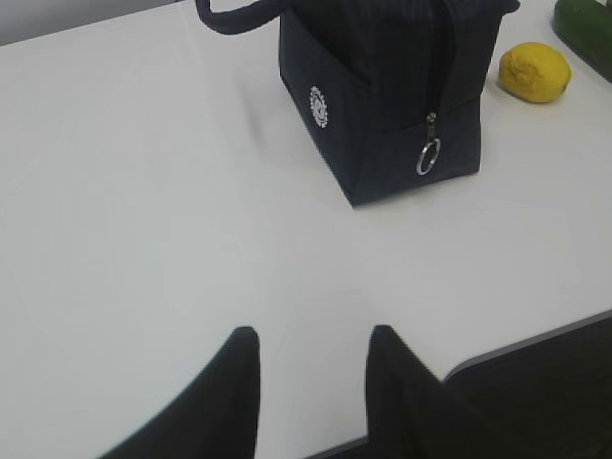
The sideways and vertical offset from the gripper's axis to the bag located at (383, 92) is 0.054 m right and 0.034 m up.
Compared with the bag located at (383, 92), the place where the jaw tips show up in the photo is lower.
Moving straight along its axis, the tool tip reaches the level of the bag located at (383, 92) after 0.270 m.
